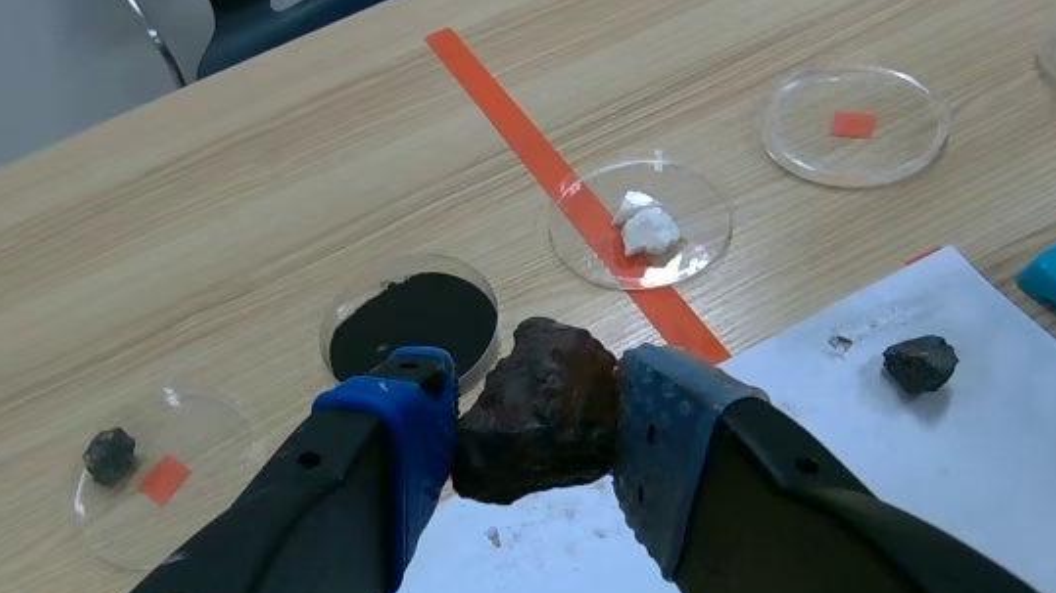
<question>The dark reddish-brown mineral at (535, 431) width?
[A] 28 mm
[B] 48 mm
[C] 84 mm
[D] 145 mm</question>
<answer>A</answer>
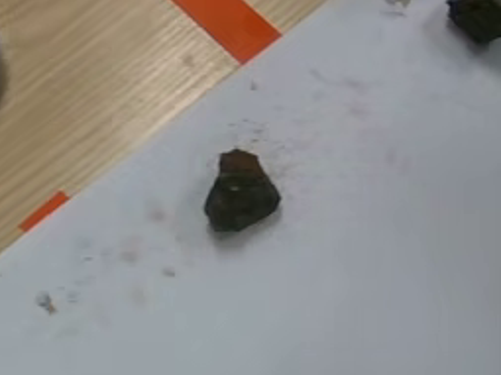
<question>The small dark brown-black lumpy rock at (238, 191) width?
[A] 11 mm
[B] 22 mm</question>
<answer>B</answer>
